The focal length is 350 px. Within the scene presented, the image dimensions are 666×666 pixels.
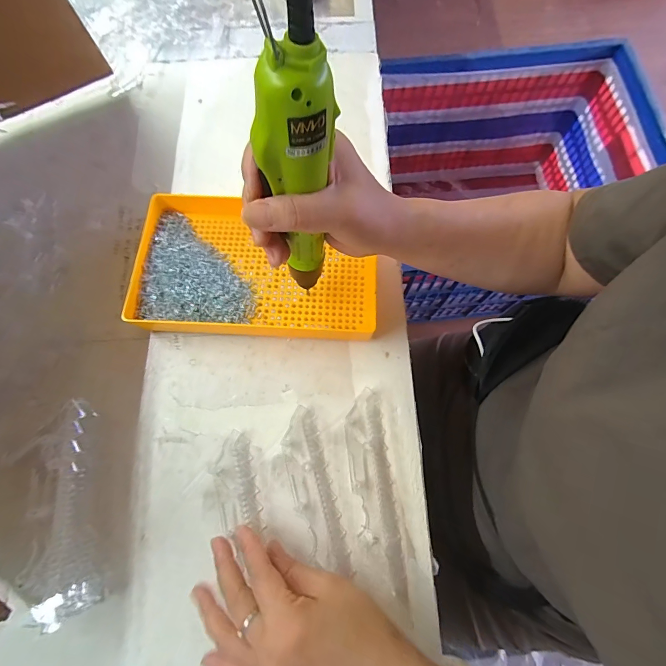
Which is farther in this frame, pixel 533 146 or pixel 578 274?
pixel 533 146

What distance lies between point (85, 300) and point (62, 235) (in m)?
0.091

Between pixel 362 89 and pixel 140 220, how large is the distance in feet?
1.091

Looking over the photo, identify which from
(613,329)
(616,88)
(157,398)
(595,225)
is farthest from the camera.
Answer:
(616,88)

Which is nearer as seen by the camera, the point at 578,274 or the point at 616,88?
the point at 578,274

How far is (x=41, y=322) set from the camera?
14.41 inches

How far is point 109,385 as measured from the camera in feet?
1.164

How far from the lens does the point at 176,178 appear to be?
1.421 feet

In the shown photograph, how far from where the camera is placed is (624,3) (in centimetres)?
152.7

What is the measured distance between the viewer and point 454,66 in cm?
91.8

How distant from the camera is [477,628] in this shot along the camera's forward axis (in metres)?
0.434

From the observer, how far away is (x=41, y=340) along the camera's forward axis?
362mm

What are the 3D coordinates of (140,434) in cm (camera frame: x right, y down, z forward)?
(-18.7, 9.8, 34.1)

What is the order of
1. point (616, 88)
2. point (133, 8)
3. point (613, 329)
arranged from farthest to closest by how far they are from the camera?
point (616, 88) > point (133, 8) > point (613, 329)

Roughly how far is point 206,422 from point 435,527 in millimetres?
293

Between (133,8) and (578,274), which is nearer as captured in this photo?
(578,274)

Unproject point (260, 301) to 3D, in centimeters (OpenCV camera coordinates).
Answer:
(-7.6, -3.3, 36.9)

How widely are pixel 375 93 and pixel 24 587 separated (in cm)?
62.0

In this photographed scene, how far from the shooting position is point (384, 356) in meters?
0.363

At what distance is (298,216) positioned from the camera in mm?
212

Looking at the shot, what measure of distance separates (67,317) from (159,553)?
253 millimetres

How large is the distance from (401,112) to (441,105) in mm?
116

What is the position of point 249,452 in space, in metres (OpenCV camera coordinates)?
(-0.080, 0.114, 0.334)
